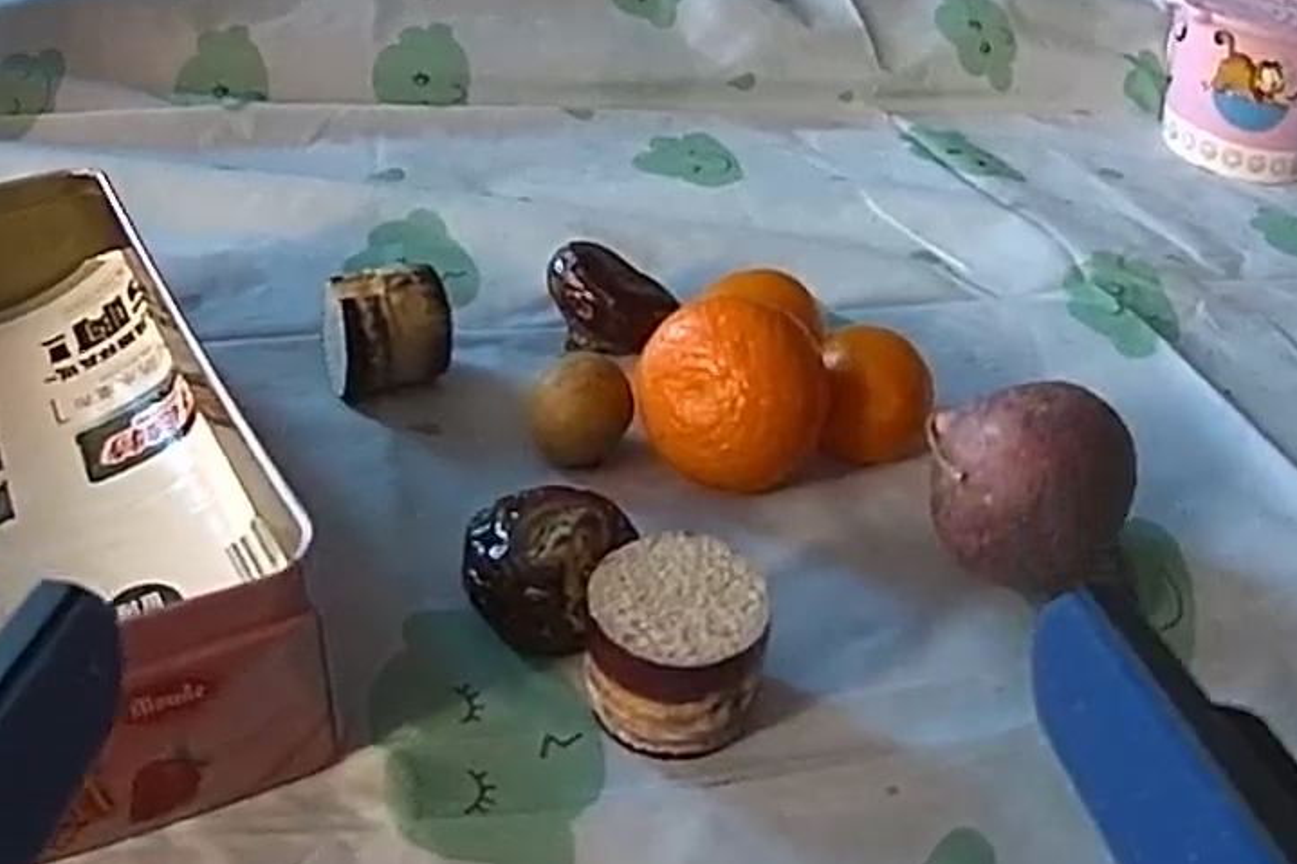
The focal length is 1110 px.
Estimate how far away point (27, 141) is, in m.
0.43
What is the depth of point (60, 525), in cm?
23.3
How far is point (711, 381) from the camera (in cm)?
24.7
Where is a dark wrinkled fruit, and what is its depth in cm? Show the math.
Position in the image: (538, 543)
Edges: (502, 636), (572, 488)
Size in pixels = √((572 - 502)² + (636 - 488)²) = 164 px
Actual size ≈ 3.3 cm
Depth = focal length × actual size / size in pixels = 1110 × 3.3 / 164 = 22.3 cm
